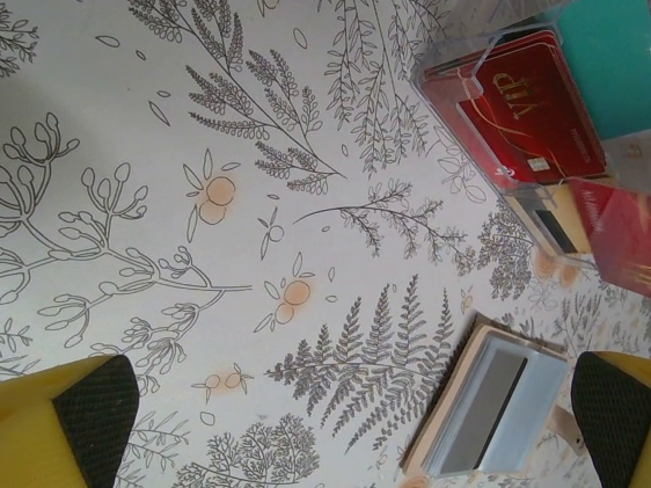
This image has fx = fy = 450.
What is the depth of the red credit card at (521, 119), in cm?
20.0
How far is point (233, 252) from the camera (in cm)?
16.8
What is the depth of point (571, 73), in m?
0.19
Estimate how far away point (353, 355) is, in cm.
22.2
